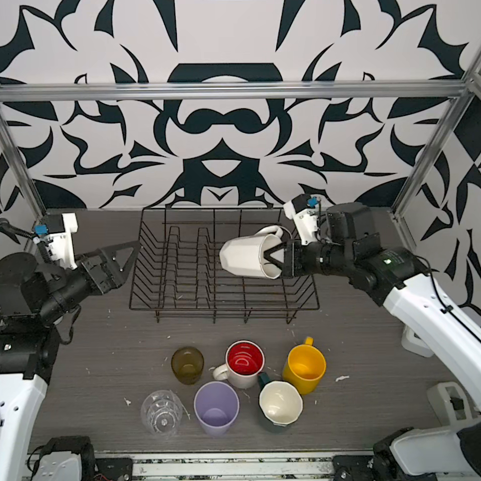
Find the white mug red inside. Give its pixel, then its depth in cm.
(245, 359), 89.7 cm
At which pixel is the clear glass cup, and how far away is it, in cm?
(161, 410), 83.6 cm
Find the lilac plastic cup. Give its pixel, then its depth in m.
(217, 403), 0.733 m
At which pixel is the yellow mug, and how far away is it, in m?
(305, 364), 0.882 m
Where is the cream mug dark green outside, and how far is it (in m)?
(280, 404), 0.842 m
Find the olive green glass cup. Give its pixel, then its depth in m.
(187, 364), 0.892 m
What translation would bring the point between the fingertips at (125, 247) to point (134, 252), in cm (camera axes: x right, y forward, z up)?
2.6, -4.9, -0.8
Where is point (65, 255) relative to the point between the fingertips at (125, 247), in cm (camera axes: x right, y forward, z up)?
-7.8, -7.8, -1.4
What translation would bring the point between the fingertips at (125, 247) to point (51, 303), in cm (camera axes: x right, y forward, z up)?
-8.6, -11.3, -8.4
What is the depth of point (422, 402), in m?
0.835
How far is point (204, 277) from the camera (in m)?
0.999
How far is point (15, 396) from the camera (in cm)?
46.2
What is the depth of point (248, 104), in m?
1.005
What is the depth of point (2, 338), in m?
0.506
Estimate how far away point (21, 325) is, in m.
0.528
